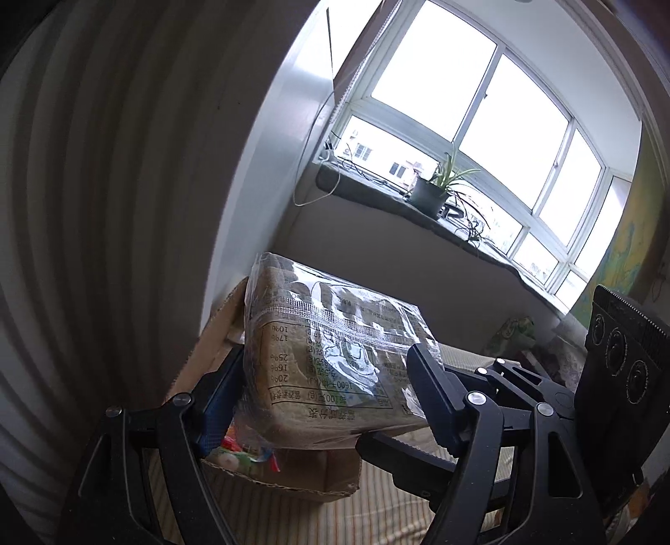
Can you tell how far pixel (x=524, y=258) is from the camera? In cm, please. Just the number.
168.9
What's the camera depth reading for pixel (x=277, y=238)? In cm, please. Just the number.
85.0
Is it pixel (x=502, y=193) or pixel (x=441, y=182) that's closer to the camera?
pixel (x=441, y=182)
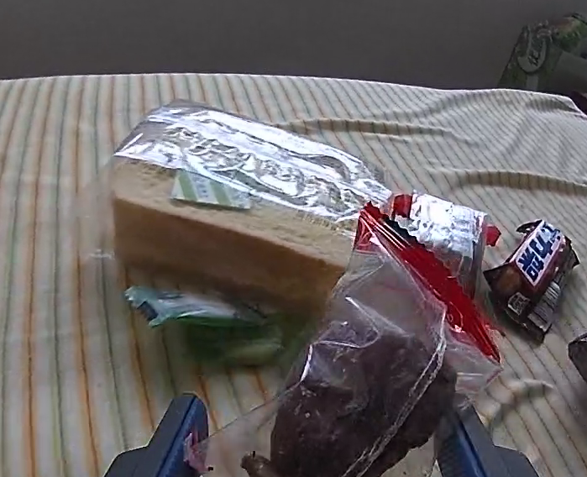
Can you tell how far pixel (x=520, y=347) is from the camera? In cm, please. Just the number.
20.3
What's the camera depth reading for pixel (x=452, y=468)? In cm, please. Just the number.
9.5
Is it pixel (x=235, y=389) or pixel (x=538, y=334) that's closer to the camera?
pixel (x=235, y=389)
